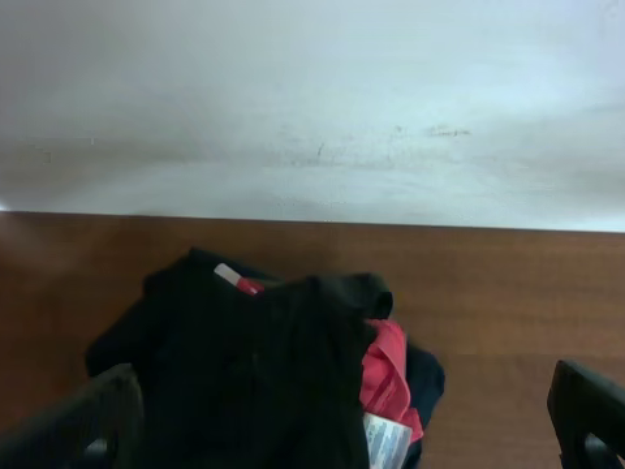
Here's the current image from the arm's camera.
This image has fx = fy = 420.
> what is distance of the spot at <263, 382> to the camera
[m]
About 0.298 meters.
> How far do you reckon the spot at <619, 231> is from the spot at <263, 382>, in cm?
About 46.0 centimeters.
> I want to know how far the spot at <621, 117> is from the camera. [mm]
About 317 millimeters.
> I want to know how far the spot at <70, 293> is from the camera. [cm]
About 49.7 centimeters.
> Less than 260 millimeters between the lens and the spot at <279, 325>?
Nope.
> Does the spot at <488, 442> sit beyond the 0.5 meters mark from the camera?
Nope.
